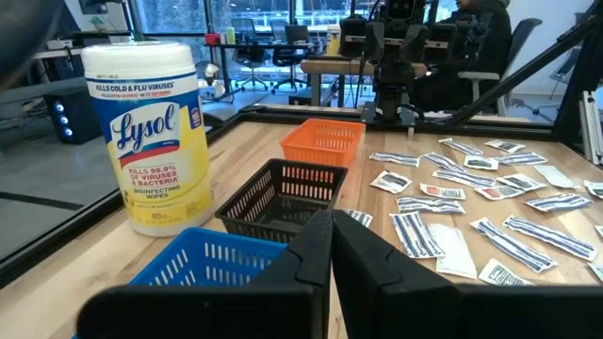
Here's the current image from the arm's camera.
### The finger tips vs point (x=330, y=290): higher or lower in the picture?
The finger tips are higher in the picture.

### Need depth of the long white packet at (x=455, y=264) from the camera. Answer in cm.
The range from the camera to the long white packet at (x=455, y=264) is 32.9 cm.

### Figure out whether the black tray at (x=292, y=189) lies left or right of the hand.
Relative to the gripper, the black tray at (x=292, y=189) is on the left.

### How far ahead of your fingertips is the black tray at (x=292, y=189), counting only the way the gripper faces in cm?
To be level with the black tray at (x=292, y=189), the gripper must still advance 32.1 cm.

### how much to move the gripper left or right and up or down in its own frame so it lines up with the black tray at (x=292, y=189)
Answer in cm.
In gripper coordinates, pointing the fingers straight at the black tray at (x=292, y=189) calls for a shift of 2.8 cm to the left and 12.3 cm down.

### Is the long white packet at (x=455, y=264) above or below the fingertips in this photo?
In the photo, the long white packet at (x=455, y=264) is below the fingertips.

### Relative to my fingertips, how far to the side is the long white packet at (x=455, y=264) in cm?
The left-right offset of the long white packet at (x=455, y=264) with respect to the end effector is 15.4 cm to the right.

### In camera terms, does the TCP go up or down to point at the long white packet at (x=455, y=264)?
In the camera picture, the jaws need to travel toward the long white packet at (x=455, y=264) by going down.

